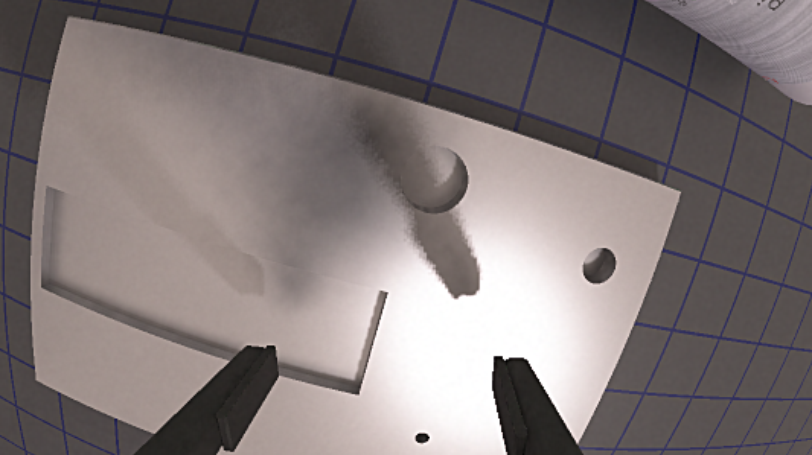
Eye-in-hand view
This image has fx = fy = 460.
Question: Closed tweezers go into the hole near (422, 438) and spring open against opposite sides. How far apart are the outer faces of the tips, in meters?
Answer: 0.004 metres.

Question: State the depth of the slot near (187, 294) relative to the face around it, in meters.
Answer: 0.005 metres.

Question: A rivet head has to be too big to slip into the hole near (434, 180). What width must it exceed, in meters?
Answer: 0.017 metres.

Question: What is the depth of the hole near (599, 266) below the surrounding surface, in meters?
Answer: 0.008 metres.

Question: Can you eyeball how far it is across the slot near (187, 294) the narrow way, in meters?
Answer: 0.034 metres.

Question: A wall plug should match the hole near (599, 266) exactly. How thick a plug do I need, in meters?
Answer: 0.011 metres.

